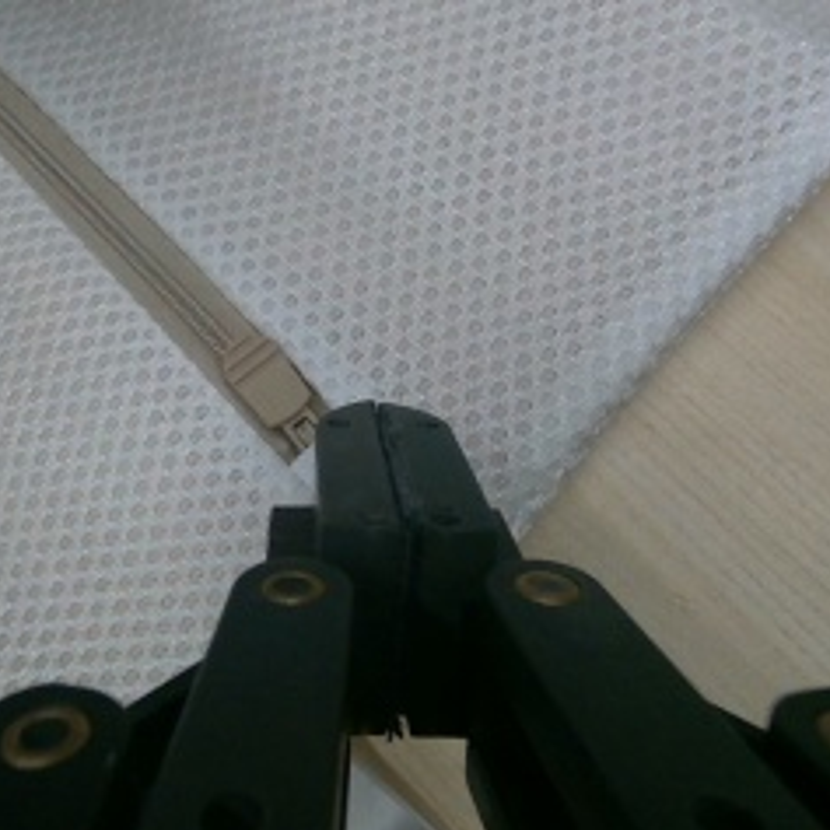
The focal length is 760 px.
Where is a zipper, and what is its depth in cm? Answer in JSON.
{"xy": [243, 358], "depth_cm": 13.9}
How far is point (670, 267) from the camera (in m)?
0.132
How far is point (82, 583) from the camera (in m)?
0.137
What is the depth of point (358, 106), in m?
0.145
